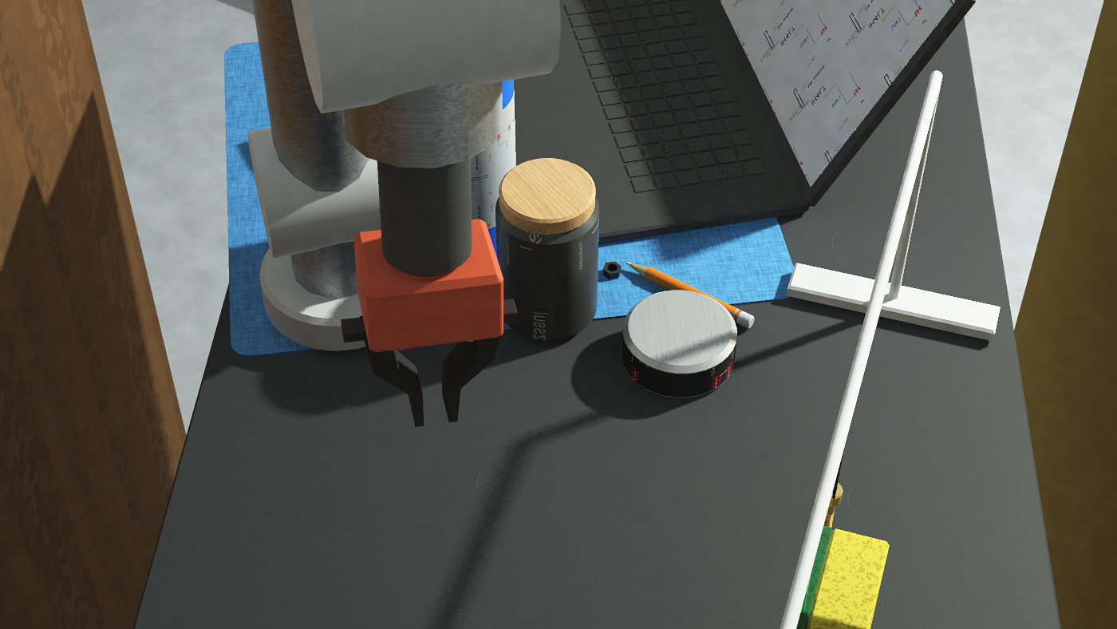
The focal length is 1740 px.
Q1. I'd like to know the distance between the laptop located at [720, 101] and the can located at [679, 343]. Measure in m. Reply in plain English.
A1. 0.31m

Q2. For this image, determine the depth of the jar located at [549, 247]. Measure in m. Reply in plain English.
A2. I'd say 1.25m.

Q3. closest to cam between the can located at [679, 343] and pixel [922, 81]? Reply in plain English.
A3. The can located at [679, 343] is closest.

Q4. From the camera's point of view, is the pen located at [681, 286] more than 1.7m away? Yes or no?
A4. No.

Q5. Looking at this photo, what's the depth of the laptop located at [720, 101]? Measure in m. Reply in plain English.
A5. Roughly 1.50m.

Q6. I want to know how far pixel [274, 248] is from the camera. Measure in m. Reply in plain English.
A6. About 1.24m.

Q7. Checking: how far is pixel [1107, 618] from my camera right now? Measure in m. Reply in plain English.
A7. 1.58m or so.

